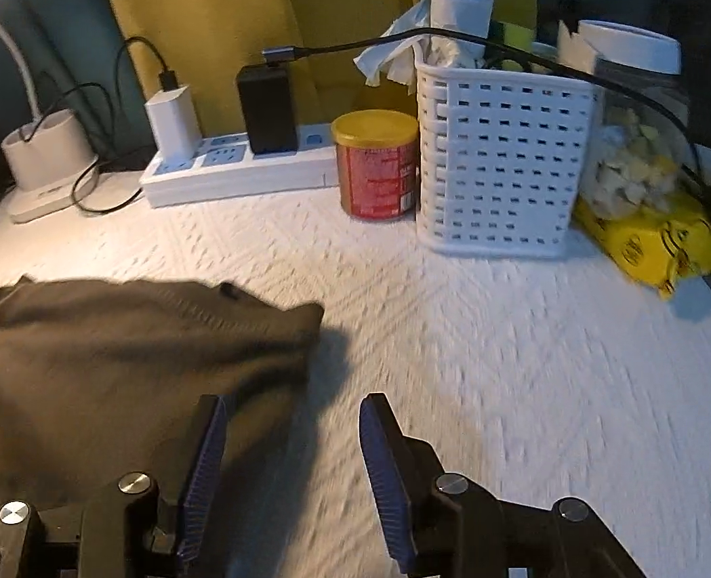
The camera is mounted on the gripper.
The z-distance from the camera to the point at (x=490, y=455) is 16.1 cm.
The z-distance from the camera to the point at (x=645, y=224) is 20.8 cm.
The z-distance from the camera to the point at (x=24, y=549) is 4.4 cm.
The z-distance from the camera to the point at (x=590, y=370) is 18.5 cm.
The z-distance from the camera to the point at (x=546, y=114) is 18.4 cm.
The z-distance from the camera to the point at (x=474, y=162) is 20.9 cm.
